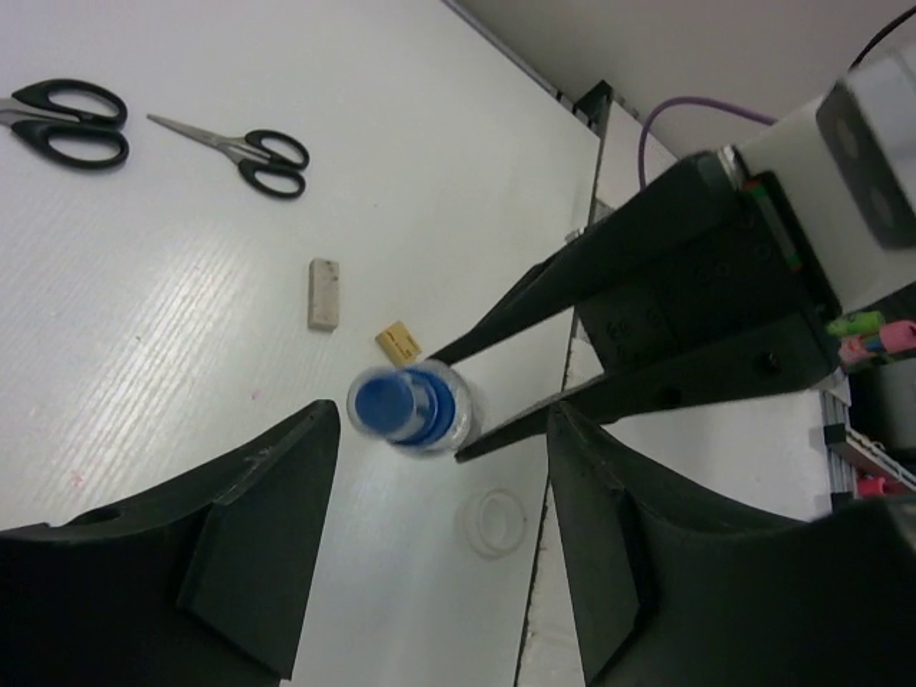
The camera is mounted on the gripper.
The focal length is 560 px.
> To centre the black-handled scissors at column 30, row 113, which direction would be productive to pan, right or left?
left
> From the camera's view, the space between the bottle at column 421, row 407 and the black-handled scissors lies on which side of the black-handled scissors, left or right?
right
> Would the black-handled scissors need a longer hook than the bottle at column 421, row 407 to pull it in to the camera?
yes
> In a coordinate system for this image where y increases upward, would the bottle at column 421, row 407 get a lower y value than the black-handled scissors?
yes
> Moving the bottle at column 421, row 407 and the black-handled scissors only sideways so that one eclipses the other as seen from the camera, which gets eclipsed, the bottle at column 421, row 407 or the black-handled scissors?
the black-handled scissors
